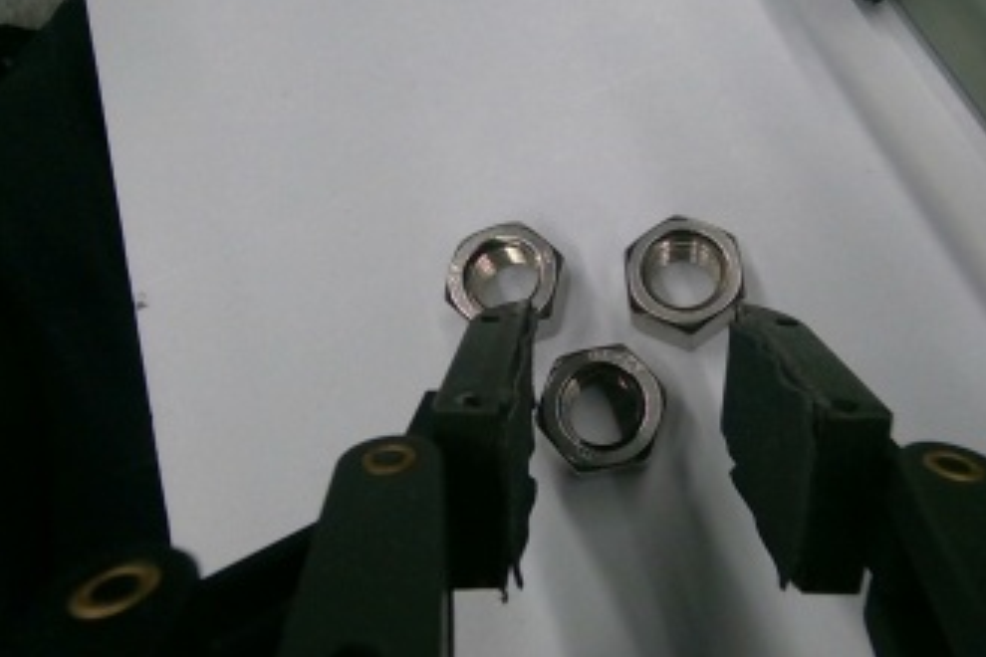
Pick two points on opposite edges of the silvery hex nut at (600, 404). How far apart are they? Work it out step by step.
Real size ≈ 2.0 cm
Endpoints: (591, 351), (612, 466)
Apparent size = √((612 − 591)² + (466 − 351)²) = 117 px
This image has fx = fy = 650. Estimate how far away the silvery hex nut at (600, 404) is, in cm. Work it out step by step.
Depth = focal length × real size ÷ apparent size = 650 × 2.0 ÷ 117 = 11.1 cm
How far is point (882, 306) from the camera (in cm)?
11.8
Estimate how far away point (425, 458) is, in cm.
6.5
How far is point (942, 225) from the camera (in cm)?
12.2
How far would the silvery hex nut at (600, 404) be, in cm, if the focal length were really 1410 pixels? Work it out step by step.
Depth = focal length × real size ÷ apparent size = 1410 × 2.0 ÷ 117 = 24.1 cm
